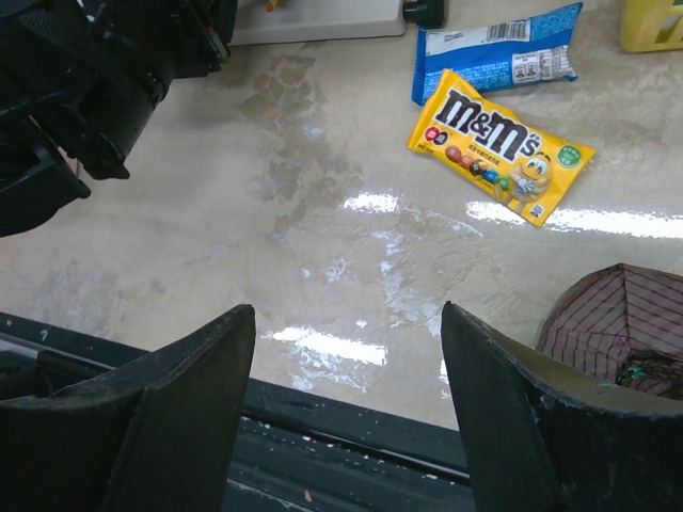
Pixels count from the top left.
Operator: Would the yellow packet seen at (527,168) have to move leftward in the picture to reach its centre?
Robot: yes
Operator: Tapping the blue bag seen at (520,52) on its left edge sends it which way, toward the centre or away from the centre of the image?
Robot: away from the centre
